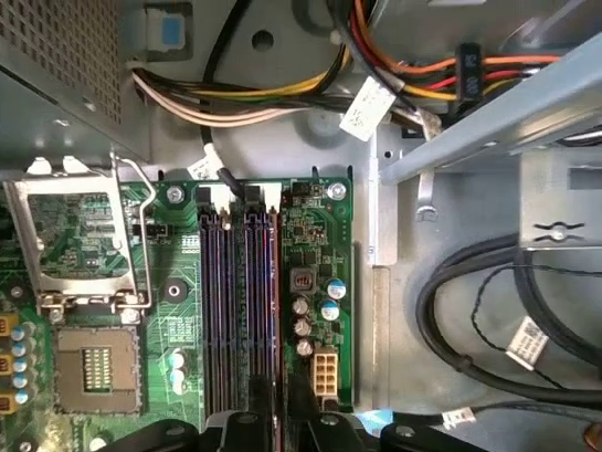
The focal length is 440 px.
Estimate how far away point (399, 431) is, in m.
0.106
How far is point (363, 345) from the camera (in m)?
0.208
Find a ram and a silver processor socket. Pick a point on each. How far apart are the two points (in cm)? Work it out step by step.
Ram: pixel (277, 333), depth ≈ 18.7 cm
Silver processor socket: pixel (93, 370), depth ≈ 20.3 cm
Gap across the image ≈ 8.7 cm
Depth gap = 20.3 - 18.7 = 1.6 cm
Straight-line distance = √(gap across the image² + depth gap²) = √(8.7² + 1.6²) = 8.8 cm
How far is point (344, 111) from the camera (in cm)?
19.0
